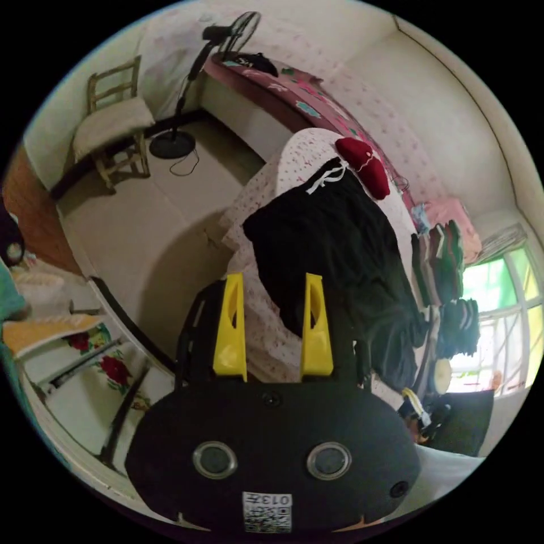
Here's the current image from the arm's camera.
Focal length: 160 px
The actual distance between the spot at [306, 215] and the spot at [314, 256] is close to 2.6 in.
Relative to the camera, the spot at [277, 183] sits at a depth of 9.4 in.
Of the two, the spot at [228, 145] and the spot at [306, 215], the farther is the spot at [228, 145].
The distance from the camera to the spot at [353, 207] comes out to 12.2 in.
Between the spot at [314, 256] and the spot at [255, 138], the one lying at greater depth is the spot at [255, 138].
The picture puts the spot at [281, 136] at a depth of 29.7 in.
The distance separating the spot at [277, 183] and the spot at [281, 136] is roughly 34.1 in.
